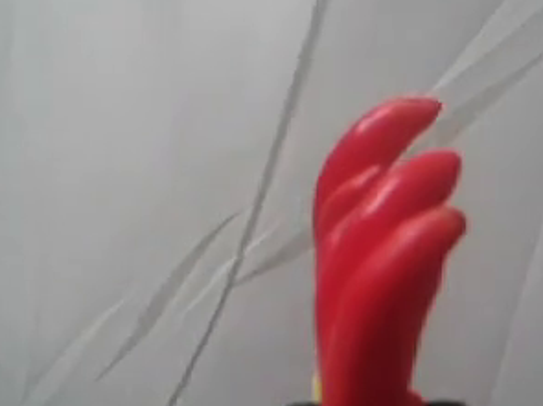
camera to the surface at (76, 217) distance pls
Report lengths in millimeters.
It's about 503 mm away.
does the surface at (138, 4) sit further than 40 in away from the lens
no
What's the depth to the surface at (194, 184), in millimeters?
Looks like 470 mm.
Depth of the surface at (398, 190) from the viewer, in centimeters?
10.0 cm.
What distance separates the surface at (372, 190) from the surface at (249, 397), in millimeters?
Roughly 395 mm in a straight line.
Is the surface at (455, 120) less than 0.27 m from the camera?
no
